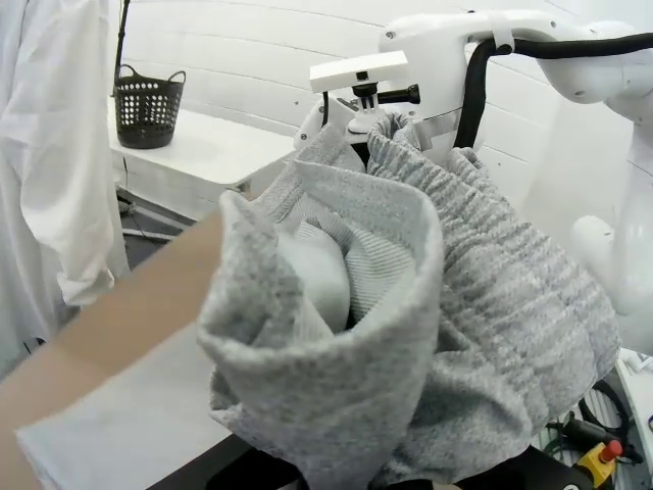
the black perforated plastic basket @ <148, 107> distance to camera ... 97.7cm.
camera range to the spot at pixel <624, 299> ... 48.5cm.
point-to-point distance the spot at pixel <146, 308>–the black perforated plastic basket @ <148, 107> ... 75.9cm.
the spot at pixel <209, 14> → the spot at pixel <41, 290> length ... 175.2cm.
